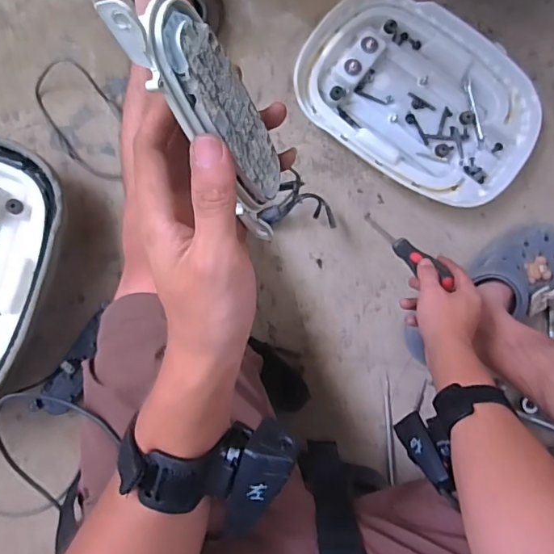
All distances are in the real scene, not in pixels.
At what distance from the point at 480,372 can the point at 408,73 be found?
19.41 inches

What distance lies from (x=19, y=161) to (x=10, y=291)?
168 millimetres

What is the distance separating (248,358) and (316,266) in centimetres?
24.5

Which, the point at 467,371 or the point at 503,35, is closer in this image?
the point at 467,371

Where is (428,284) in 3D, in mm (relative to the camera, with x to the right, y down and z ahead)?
(166, 6, 557)

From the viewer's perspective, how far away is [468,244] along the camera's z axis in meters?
0.751

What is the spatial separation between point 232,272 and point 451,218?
0.601 metres

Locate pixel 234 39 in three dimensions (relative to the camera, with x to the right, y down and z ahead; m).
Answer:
(-0.065, -0.368, 0.749)

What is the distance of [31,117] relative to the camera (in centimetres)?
71.0

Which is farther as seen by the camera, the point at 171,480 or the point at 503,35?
the point at 503,35

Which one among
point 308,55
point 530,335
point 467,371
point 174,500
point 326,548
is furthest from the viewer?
point 308,55

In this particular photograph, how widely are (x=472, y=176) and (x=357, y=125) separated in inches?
7.50

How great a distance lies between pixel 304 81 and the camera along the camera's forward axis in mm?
735

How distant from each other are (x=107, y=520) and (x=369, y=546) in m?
0.215

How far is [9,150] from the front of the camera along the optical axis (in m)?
0.635

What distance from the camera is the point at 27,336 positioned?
60.3cm

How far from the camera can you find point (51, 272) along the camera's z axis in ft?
2.027

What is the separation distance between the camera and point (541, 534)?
1.096 ft

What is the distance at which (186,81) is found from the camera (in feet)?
0.702

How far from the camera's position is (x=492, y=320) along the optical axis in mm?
628

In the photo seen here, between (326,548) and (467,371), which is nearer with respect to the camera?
(326,548)

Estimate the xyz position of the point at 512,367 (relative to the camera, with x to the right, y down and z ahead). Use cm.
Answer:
(25.8, 9.7, 56.4)

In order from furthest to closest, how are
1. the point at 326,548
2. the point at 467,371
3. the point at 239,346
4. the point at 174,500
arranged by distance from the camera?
the point at 467,371 > the point at 326,548 > the point at 174,500 > the point at 239,346
